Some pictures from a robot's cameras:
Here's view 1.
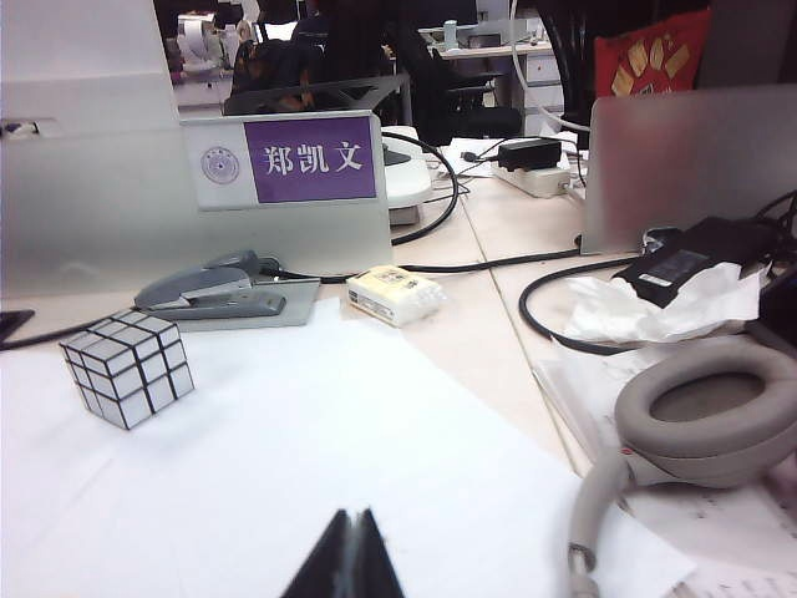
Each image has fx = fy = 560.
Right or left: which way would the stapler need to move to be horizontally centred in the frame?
Right

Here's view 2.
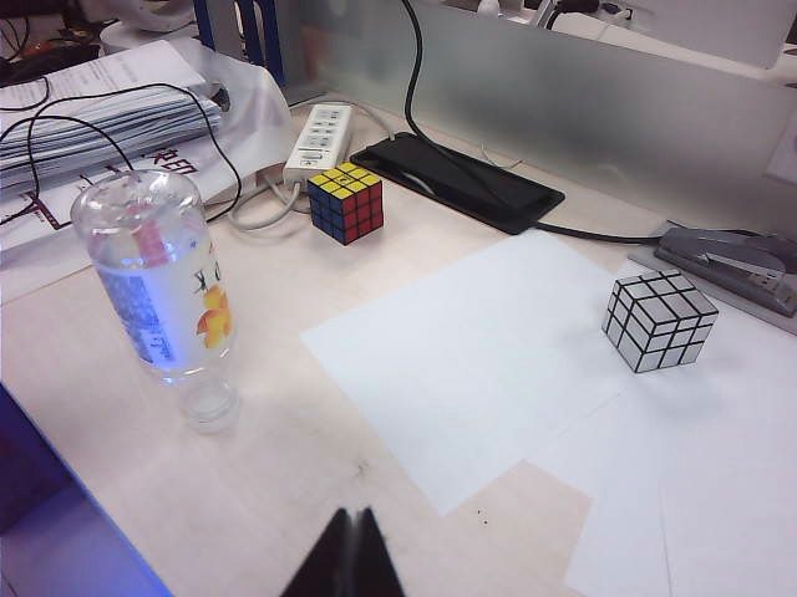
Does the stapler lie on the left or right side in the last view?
Right

